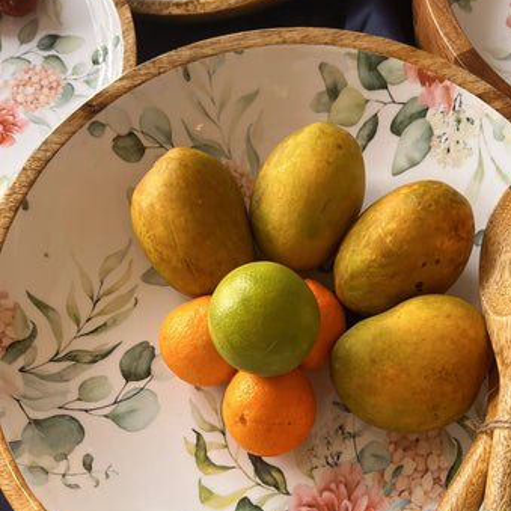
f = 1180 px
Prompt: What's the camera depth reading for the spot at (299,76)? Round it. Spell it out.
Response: thirty-four inches

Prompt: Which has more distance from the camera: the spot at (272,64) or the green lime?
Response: the spot at (272,64)

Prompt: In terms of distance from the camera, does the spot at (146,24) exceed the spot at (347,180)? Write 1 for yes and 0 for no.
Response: 1

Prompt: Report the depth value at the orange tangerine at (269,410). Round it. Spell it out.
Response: twenty-nine inches

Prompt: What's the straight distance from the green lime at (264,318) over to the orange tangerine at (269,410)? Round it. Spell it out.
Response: three inches

